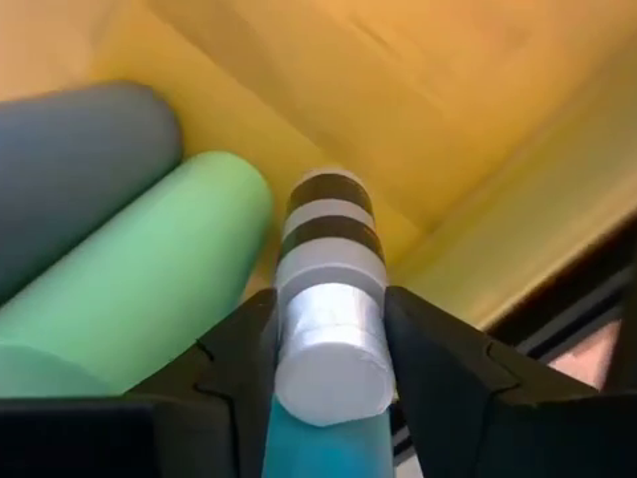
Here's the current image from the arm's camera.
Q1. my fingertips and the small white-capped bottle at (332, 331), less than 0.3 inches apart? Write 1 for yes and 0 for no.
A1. 0

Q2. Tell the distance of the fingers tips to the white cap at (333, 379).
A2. The gap is 0.022 meters.

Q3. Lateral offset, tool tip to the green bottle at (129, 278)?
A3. Maybe 0.050 meters left.

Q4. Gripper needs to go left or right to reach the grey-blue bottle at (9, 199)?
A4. I'm going with left.

